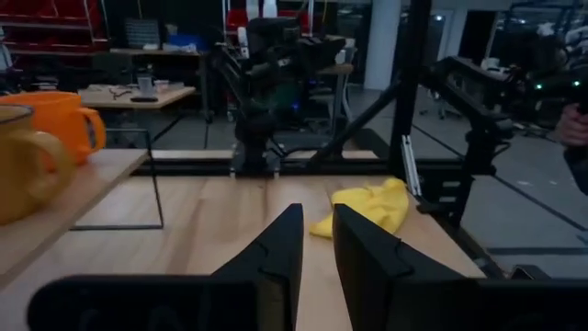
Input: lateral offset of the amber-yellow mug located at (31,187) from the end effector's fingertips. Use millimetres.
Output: 270 to the left
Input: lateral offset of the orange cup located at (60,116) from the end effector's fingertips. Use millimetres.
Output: 318 to the left
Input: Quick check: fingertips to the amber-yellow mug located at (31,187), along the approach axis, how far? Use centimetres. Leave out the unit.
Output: 16.8
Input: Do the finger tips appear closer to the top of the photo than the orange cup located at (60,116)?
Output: no
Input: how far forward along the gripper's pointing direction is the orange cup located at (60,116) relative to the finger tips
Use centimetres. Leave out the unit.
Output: 28.5
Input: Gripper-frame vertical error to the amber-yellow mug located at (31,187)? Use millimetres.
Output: 60 down
